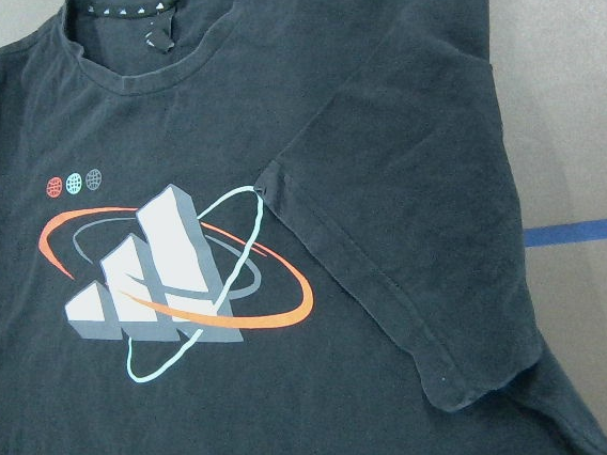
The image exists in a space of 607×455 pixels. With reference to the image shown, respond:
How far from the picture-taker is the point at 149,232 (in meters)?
0.376

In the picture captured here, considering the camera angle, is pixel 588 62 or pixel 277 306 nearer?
pixel 588 62

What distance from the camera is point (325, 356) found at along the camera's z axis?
301 mm

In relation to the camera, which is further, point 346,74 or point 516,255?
point 346,74

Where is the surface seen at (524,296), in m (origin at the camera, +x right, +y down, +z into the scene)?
(0.106, 0.033, 0.237)

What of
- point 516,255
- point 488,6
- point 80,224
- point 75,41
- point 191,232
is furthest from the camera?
point 75,41

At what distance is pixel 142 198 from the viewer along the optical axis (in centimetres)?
38.3

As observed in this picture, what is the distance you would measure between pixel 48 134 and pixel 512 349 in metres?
0.410

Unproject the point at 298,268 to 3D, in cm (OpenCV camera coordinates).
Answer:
(-0.3, 2.6, 31.8)

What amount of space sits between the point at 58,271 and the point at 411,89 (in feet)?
1.039

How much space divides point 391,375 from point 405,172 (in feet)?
0.382

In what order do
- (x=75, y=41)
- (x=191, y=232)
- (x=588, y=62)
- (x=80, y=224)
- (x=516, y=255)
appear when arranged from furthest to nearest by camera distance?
(x=75, y=41)
(x=80, y=224)
(x=191, y=232)
(x=588, y=62)
(x=516, y=255)

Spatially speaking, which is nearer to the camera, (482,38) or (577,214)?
(577,214)

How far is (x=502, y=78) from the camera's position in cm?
27.8

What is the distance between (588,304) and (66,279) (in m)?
0.373

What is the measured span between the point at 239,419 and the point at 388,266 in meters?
0.140

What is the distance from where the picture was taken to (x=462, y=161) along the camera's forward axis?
0.266 meters

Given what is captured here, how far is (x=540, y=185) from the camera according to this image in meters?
0.263

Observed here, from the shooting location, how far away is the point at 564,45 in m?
0.267

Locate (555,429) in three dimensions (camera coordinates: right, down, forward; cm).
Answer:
(12.3, 9.9, 24.1)

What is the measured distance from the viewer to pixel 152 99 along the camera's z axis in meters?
0.388

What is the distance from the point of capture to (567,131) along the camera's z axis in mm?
260

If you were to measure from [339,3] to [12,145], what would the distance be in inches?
12.97
